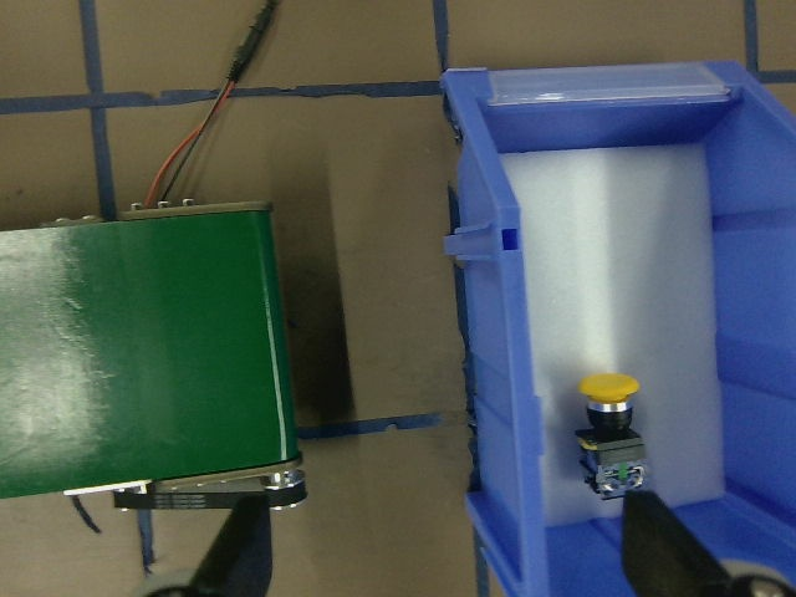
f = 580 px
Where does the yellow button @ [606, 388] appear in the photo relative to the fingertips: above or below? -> In the photo, the yellow button @ [606, 388] is above the fingertips.
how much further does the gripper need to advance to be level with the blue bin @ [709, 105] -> Close to 0.232 m.
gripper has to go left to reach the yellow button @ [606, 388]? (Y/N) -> N
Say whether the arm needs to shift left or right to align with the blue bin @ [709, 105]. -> Looks like right.
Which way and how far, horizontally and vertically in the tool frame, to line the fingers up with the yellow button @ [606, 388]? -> Shift 0.125 m right and 0.023 m down.
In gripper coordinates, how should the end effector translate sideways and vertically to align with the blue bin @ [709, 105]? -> It's 0.190 m right and 0.165 m up.
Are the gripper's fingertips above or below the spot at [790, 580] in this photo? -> In the photo, the gripper's fingertips are above the spot at [790, 580].
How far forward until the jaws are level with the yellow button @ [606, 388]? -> 0.224 m along the approach axis.
